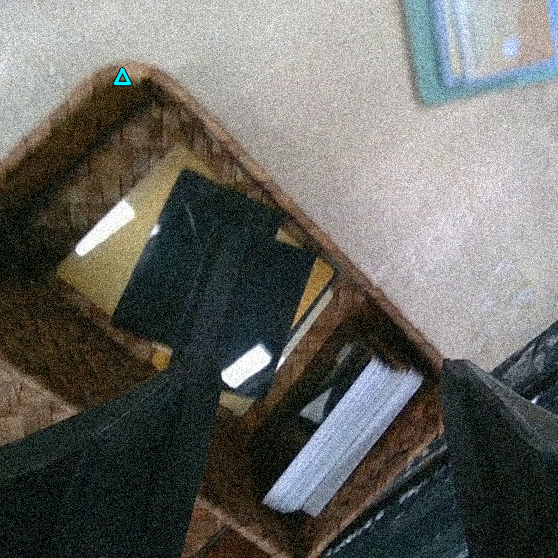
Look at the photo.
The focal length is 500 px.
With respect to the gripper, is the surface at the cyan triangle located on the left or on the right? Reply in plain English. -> The surface at the cyan triangle is positioned to the gripper's left.
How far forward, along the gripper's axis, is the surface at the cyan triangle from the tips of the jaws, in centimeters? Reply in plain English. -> The remaining forward travel before the fingers are even with the surface at the cyan triangle is 7.5 cm.
